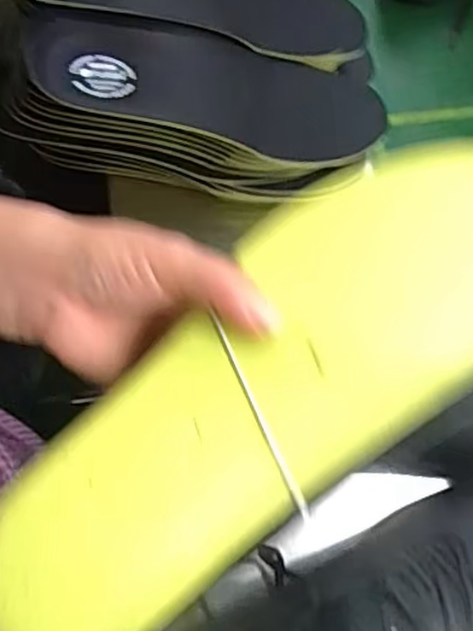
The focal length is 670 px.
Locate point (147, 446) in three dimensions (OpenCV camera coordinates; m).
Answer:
(-0.032, 0.046, 0.251)

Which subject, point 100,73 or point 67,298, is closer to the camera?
point 67,298

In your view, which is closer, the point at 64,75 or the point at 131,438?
the point at 131,438

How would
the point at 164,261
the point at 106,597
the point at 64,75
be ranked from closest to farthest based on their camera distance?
the point at 106,597
the point at 164,261
the point at 64,75

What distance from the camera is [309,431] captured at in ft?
0.865

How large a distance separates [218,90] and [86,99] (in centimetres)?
9.8

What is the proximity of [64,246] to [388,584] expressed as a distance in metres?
0.246

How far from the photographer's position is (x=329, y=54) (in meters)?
0.543

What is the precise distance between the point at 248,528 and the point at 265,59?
38.2 centimetres

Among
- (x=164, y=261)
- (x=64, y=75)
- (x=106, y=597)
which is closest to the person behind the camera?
(x=106, y=597)

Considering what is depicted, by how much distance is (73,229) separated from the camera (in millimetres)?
286

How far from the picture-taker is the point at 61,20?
44.7 centimetres

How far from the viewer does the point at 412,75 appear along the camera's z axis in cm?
71.6

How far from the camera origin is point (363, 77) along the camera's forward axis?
0.565 meters

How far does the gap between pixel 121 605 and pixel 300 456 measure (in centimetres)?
8.0

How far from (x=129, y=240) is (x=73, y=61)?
0.229 metres

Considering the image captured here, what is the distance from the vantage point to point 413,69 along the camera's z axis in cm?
71.5

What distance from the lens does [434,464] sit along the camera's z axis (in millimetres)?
485

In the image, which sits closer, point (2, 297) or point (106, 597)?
point (106, 597)

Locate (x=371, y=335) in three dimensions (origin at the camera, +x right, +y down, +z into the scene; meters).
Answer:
(0.054, 0.007, 0.269)

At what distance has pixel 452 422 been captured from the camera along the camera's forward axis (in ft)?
1.506

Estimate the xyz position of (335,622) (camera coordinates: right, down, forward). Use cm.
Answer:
(4.8, 14.7, 34.7)

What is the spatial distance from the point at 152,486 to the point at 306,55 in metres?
0.406
